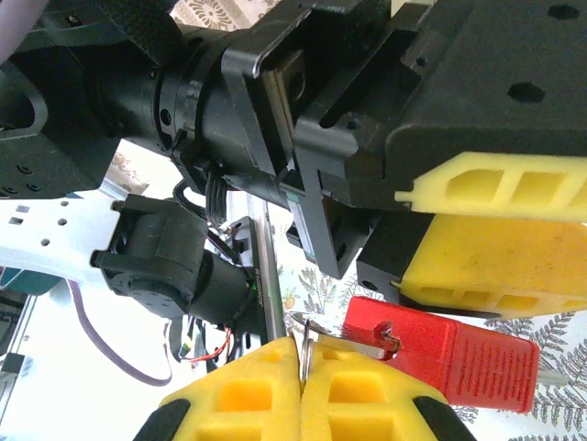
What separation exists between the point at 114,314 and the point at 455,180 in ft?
1.793

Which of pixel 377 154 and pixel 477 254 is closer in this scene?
pixel 377 154

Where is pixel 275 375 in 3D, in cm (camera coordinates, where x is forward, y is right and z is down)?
(7.2, -0.4, 3.1)

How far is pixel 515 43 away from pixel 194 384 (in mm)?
89

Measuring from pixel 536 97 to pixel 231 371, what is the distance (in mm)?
76

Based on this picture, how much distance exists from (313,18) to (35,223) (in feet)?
0.871

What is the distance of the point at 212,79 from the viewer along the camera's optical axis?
0.374 ft

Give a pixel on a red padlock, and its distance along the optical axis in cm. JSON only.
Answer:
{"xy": [449, 360], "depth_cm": 9.2}

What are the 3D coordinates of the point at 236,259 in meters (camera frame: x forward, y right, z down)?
(0.400, -0.067, 0.044)

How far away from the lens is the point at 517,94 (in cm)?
6.1

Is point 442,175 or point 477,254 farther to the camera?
point 477,254

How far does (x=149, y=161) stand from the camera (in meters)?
0.615

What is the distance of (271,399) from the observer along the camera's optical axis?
0.233 ft

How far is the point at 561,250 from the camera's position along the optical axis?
0.316 ft

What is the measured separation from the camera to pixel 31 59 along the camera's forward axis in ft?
0.389

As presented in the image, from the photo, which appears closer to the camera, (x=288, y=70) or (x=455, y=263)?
(x=288, y=70)

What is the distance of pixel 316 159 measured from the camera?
7.4cm

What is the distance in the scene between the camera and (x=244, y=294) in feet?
1.157
